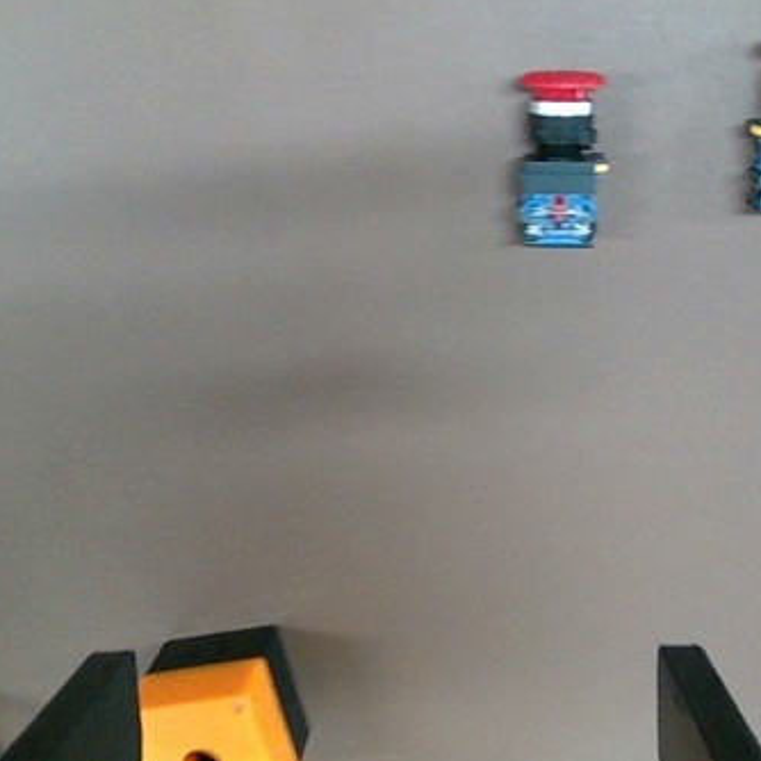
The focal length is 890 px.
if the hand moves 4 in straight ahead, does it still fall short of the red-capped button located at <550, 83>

Yep.

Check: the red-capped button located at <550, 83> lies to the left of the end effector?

Nope.

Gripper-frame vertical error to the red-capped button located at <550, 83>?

5.8 in up.

